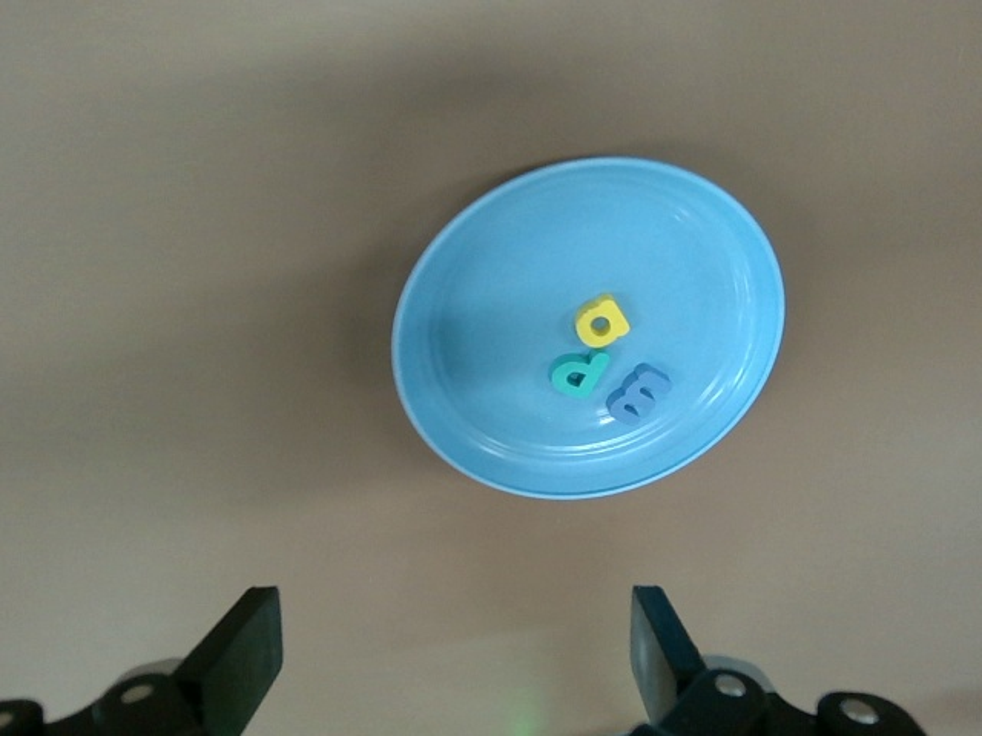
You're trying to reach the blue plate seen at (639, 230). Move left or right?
right

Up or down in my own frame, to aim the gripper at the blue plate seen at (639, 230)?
up

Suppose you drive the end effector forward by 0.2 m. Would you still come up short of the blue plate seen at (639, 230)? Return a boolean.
false

